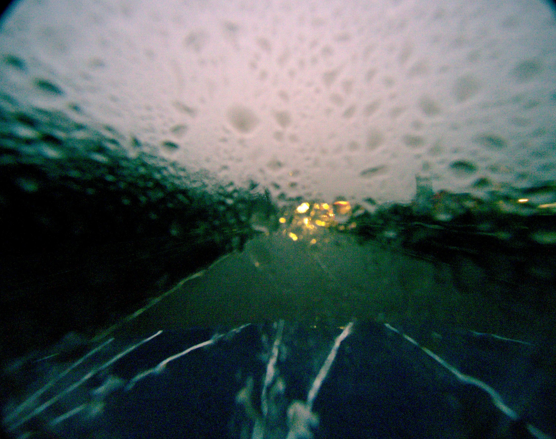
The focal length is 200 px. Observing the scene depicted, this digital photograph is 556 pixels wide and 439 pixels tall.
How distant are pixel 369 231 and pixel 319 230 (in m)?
11.8

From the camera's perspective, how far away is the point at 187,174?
201 ft

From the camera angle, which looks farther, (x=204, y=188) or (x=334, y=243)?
(x=204, y=188)

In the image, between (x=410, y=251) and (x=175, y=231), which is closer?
(x=410, y=251)

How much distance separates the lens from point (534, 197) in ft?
35.8

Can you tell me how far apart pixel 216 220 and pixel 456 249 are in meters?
43.5

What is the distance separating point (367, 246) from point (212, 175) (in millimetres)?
62436

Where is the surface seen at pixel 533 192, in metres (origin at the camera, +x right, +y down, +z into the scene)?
(14.01, -1.48, 10.87)

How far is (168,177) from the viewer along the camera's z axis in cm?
5174

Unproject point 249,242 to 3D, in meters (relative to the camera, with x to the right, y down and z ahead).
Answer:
(-2.09, 1.69, 15.09)

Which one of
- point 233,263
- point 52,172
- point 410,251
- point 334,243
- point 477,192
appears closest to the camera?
point 233,263

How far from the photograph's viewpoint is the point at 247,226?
55.2 meters

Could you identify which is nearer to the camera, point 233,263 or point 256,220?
point 233,263

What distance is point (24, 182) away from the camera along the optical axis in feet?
67.3

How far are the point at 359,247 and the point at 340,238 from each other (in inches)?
176

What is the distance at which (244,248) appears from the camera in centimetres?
1205

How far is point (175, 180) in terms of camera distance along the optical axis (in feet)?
189

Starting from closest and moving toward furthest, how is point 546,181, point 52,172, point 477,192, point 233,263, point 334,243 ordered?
point 233,263, point 334,243, point 52,172, point 477,192, point 546,181

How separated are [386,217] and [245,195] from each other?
5133 cm

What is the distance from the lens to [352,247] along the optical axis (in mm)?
11358

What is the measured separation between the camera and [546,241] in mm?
4556

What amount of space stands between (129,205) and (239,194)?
45.0 metres

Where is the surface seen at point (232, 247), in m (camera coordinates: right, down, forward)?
(-2.78, 1.73, 12.55)
